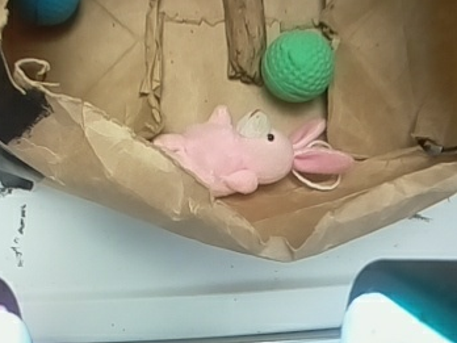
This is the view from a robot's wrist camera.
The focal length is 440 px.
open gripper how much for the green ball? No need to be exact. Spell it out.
Four centimetres.
